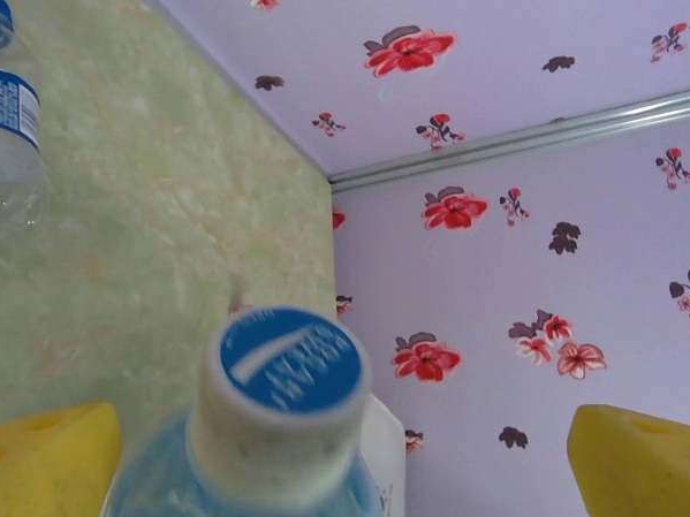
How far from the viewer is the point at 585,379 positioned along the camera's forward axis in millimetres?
695

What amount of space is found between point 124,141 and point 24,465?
388 mm

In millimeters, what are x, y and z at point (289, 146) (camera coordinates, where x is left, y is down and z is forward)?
(88, -178, 718)

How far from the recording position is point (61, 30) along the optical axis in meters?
0.35

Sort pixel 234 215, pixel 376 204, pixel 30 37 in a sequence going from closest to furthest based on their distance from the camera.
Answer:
1. pixel 30 37
2. pixel 234 215
3. pixel 376 204

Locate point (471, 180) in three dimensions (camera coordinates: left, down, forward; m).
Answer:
(-0.232, -0.144, 0.834)

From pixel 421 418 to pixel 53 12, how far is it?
0.72m

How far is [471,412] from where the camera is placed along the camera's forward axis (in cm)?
74.0

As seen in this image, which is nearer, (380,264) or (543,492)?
(543,492)

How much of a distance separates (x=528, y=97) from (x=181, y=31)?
1.686ft

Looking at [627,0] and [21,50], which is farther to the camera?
[627,0]

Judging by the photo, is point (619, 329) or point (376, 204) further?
point (376, 204)

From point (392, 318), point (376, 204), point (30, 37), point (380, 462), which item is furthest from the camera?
point (376, 204)

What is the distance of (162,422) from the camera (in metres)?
0.39

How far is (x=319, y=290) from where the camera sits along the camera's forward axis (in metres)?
0.74

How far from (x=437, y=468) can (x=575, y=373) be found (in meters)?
0.27

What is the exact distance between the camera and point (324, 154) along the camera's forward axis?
2.722 feet

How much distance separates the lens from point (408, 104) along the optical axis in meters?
0.71

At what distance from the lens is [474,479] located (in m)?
0.71

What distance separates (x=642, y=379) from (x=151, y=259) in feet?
2.27

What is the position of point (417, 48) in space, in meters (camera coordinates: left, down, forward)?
(-0.096, -0.278, 0.597)

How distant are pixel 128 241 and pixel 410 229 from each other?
0.57 m

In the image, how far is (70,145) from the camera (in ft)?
1.13
